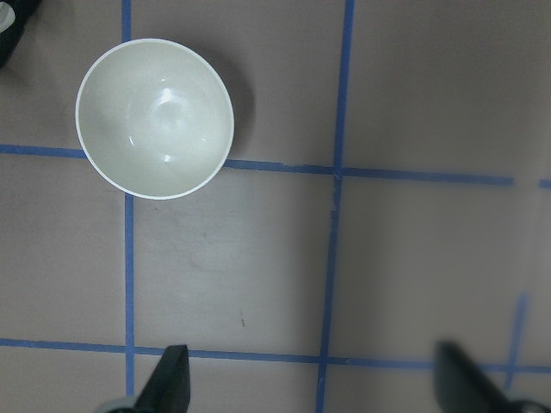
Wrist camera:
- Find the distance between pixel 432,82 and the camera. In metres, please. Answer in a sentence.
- Pixel 432,82 lies at roughly 0.437 m from the camera.
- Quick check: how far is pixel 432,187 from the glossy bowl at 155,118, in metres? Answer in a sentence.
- The 3D distance between pixel 432,187 and the glossy bowl at 155,118 comes to 0.323 m.
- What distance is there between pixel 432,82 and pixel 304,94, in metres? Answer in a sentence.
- Measured in 3D, the distance from pixel 432,82 to pixel 304,94 is 0.140 m.
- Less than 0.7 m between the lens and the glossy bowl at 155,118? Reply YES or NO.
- YES
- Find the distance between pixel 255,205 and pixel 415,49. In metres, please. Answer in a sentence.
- In the real scene, pixel 255,205 and pixel 415,49 are separated by 0.243 m, point to point.
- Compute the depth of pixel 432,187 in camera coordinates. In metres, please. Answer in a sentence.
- Relative to the camera, pixel 432,187 sits at a depth of 0.466 m.
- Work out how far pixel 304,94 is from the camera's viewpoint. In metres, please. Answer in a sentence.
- Pixel 304,94 lies at roughly 0.439 m from the camera.
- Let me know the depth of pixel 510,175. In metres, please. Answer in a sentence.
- Seen from the camera, pixel 510,175 lies at a depth of 0.462 m.
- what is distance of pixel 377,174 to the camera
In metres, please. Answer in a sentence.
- From the viewpoint of this photo, pixel 377,174 is 0.462 m away.
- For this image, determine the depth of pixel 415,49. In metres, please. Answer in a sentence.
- The distance between the lens and pixel 415,49 is 0.428 m.
